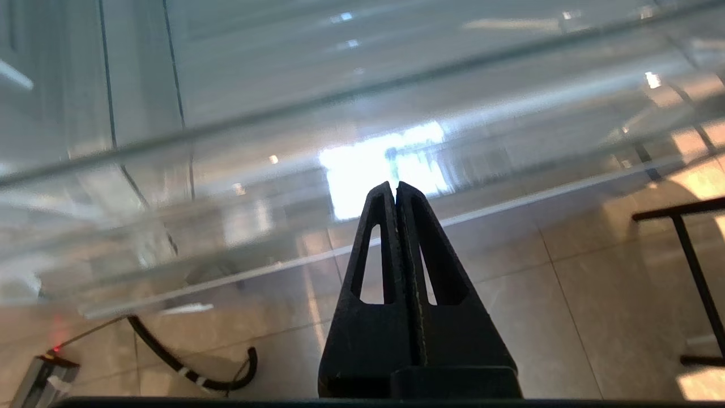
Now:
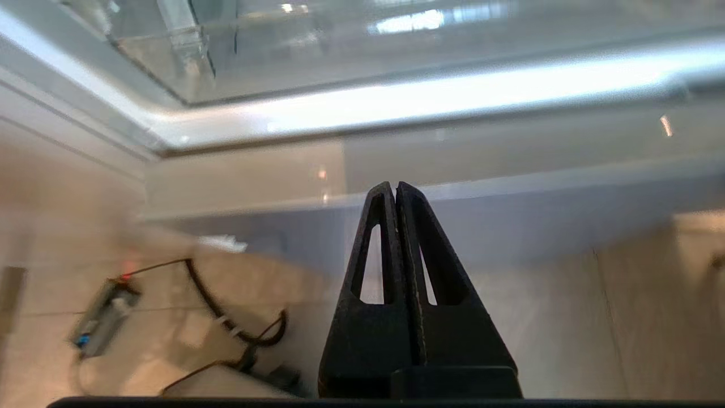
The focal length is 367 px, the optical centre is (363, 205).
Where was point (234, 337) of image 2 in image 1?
[201, 388]
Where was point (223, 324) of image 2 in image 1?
[185, 377]
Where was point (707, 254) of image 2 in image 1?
[628, 214]
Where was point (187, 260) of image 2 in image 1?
[130, 316]
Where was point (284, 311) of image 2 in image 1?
[252, 348]
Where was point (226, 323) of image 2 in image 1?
[189, 374]
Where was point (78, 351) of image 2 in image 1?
out of view
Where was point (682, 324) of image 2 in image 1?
[619, 280]
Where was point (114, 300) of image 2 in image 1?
[48, 379]
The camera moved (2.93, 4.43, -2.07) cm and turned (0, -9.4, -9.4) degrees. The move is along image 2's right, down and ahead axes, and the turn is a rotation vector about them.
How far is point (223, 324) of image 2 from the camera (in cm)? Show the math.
Same point in image 1: (185, 377)
Lens distortion: small
Corrected for the turn = (185, 377) rotated by (0, 9.4, 9.4) degrees = (231, 341)
Parallax in y = 341 - 324 = 17 px
Pixels from centre = 341 - 205 = 136 px
Depth = (focal length · move down - pixels from centre · move ahead) / parallax = (367 · 4.43 - 136 · (-2.07)) / 17 = (1625.81 - (-281.52)) / 17 = 1907.33 / 17 = 112.2 cm
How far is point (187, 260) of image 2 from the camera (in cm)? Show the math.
Same point in image 1: (130, 316)
Lens distortion: small
Corrected for the turn = (130, 316) rotated by (0, 9.4, 9.4) degrees = (194, 275)
Parallax in y = 275 - 260 = 15 px
Pixels from centre = 275 - 205 = 70 px
Depth = (focal length · move down - pixels from centre · move ahead) / parallax = (367 · 4.43 - 70 · (-2.07)) / 15 = (1625.81 - (-144.9)) / 15 = 1770.71 / 15 = 118.0 cm
